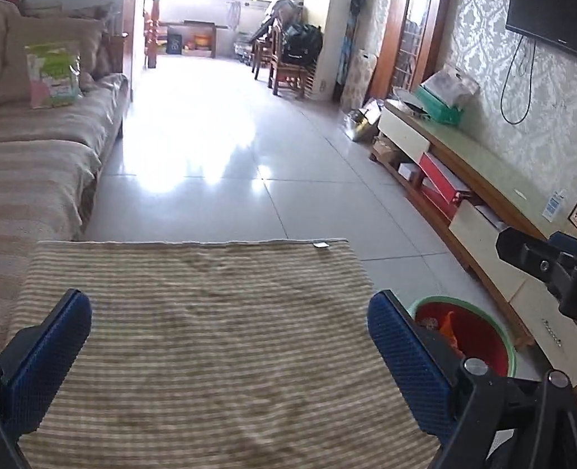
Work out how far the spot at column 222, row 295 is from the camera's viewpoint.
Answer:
0.472m
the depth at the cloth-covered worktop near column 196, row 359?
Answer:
0.381m
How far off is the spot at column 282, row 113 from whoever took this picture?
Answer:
2.553m
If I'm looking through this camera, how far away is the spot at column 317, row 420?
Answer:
0.354m
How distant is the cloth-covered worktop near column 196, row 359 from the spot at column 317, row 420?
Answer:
0.159m
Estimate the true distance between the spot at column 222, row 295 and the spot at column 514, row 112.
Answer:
1.762m
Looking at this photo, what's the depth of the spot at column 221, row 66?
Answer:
3.636m
